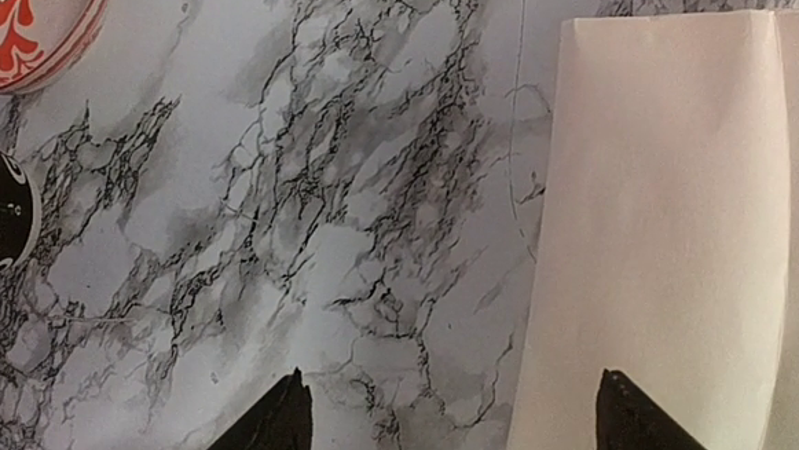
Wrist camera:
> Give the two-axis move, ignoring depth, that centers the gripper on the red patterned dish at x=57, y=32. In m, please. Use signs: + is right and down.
-0.223, -0.073
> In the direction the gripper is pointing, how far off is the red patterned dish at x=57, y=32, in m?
0.141
